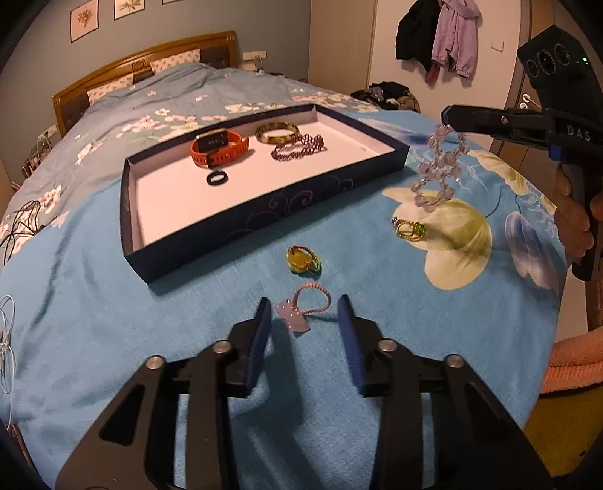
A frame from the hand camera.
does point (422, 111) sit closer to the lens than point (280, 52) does yes
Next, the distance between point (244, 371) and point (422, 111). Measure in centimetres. My estimate is 189.0 cm.
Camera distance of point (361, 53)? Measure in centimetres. It's about 146.9 cm away.
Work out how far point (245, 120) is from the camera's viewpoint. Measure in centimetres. About 28.7 cm.
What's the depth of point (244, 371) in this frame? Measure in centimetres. About 6.8 cm.
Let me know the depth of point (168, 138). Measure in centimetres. Estimated at 42.6 cm.
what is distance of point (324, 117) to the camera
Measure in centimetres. Around 33.1 cm.
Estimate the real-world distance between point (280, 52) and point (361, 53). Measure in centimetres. approx 89.3 cm
